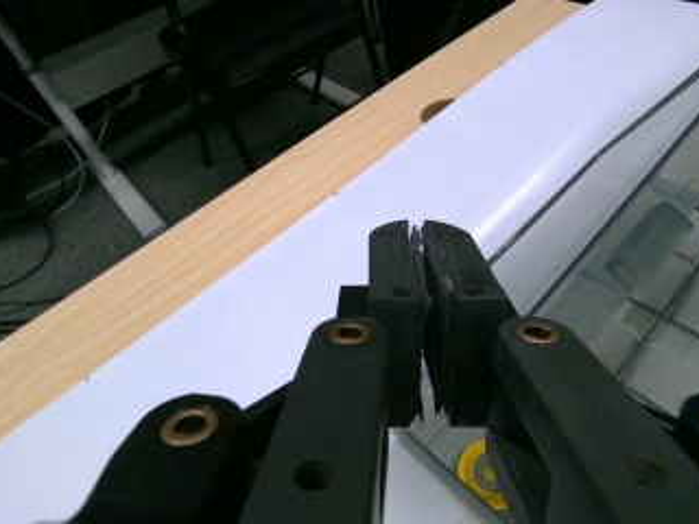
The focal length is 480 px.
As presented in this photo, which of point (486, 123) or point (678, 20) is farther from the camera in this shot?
point (678, 20)

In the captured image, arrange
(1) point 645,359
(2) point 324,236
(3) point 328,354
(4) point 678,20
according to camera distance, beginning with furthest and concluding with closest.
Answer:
(4) point 678,20 → (2) point 324,236 → (1) point 645,359 → (3) point 328,354

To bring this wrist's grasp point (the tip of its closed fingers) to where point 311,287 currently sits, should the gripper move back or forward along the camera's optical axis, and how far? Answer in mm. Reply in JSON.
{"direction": "forward", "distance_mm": 192}

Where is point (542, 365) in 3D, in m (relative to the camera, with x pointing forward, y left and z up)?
(0.064, -0.027, -0.014)

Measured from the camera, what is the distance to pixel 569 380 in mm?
61

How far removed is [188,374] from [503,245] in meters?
0.200

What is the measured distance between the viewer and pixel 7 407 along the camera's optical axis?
0.315 metres

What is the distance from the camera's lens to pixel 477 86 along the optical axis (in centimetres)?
40.3

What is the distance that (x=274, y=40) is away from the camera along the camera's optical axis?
3.478ft

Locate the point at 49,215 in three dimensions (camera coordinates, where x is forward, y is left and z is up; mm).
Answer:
(1507, 910, 143)

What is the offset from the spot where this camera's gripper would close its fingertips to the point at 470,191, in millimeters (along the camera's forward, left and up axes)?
(218, -67, 52)

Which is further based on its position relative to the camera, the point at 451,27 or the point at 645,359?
the point at 451,27

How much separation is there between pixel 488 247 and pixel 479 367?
22.1 centimetres

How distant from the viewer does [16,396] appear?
319mm

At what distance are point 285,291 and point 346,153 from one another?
6.53 inches

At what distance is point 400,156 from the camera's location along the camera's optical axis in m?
0.366

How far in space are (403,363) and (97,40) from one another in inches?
62.23

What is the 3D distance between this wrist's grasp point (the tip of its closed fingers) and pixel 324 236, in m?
0.221

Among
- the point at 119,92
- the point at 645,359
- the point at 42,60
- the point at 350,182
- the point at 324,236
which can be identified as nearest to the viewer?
the point at 645,359

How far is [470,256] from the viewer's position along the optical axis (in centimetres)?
9.5

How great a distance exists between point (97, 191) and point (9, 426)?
1406 mm

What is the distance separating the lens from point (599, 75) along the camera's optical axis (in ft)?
1.263

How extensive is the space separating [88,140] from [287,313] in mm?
1404

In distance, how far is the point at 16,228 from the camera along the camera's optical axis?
1.490 meters

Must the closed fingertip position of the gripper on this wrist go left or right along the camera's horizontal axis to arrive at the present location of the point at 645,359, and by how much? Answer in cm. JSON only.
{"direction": "right", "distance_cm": 12.8}

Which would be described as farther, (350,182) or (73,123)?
(73,123)

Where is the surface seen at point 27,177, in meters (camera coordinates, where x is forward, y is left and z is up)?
(1.639, 1.060, 0.278)
